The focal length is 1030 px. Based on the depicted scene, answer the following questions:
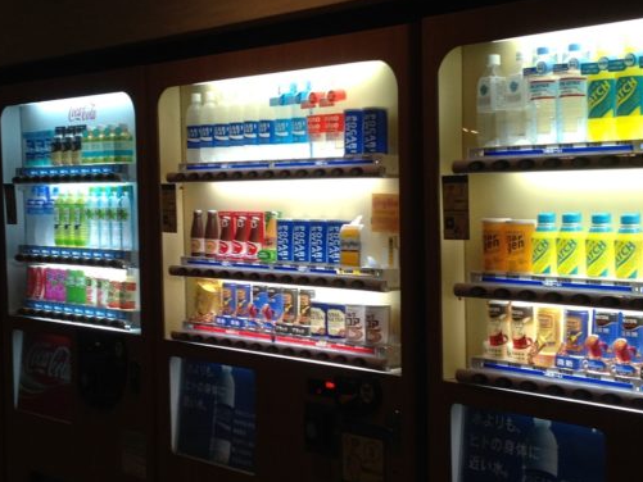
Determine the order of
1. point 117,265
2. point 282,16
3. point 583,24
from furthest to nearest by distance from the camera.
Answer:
point 117,265, point 282,16, point 583,24

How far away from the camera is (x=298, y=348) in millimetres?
3205

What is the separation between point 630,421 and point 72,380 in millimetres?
2505

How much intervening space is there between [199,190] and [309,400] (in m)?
1.05

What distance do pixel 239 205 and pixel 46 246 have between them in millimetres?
1161

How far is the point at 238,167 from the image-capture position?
3.39 m

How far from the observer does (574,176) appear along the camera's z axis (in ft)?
9.17

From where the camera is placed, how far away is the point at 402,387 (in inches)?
113

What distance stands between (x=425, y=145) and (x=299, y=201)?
86cm

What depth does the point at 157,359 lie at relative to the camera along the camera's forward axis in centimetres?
373

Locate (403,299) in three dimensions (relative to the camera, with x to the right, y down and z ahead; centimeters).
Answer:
(23, 16, 286)

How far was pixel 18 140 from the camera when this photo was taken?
4.61 m

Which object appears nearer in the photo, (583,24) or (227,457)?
(583,24)

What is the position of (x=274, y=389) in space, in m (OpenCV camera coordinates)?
(-0.15, 0.47, 3.26)

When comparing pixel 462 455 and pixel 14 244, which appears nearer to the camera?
pixel 462 455

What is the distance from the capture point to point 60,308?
4.36 metres

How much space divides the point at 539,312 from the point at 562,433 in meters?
0.33

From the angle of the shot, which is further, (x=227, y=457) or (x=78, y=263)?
(x=78, y=263)

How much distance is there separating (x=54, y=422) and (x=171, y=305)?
0.95 meters

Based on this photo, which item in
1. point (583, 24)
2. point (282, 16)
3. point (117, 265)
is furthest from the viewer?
point (117, 265)

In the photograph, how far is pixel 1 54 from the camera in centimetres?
448

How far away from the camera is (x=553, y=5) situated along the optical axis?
2.48 metres

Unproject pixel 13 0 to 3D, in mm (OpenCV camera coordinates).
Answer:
(-1304, -1017, 4403)
